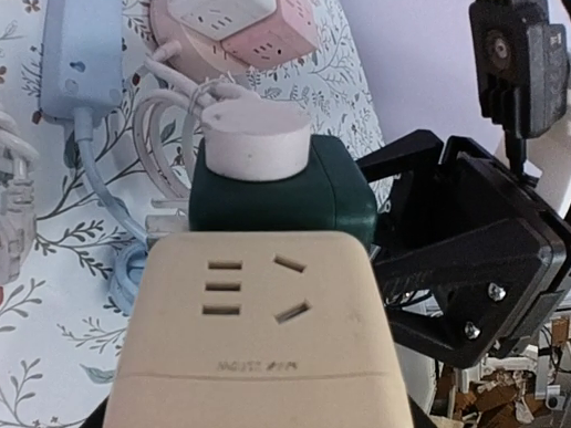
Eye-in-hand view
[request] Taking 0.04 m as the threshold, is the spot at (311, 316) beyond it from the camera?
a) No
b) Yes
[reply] b
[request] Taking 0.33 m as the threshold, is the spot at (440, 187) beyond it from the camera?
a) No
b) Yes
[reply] a
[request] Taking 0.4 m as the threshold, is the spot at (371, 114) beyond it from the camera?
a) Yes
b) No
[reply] a
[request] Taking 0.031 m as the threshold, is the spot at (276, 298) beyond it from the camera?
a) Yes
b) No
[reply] a
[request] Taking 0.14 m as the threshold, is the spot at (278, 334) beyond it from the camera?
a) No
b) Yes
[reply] a
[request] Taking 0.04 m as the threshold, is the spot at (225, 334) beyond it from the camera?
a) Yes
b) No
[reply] a
